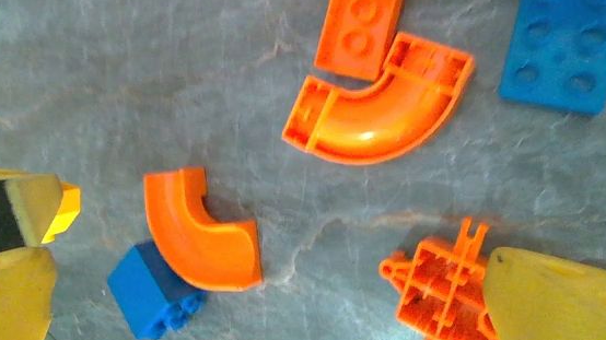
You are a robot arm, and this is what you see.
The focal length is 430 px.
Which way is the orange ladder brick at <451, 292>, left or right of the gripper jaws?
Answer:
right
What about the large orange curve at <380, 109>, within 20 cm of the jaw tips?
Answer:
yes
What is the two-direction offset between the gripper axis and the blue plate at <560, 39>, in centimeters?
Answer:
right by 10.1 / up by 2.9
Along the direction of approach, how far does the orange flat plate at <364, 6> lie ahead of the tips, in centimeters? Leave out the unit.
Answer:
13.1
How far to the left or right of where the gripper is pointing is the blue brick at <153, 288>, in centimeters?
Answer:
left by 6.1
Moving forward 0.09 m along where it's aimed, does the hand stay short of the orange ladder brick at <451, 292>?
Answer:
no
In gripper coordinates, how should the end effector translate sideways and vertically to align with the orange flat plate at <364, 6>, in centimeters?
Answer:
right by 4.4 / up by 2.8
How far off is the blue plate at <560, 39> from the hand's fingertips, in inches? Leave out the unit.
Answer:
5.1
